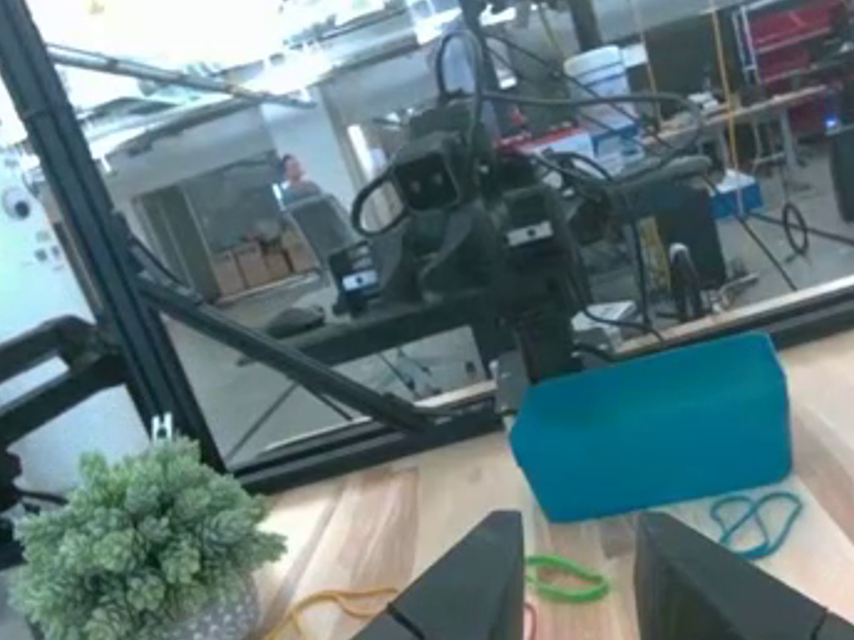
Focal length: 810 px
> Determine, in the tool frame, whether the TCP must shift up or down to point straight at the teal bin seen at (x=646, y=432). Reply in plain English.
Shift down.
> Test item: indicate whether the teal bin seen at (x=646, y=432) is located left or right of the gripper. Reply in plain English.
The teal bin lies to the gripper's right.
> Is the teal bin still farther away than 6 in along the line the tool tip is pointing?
Yes
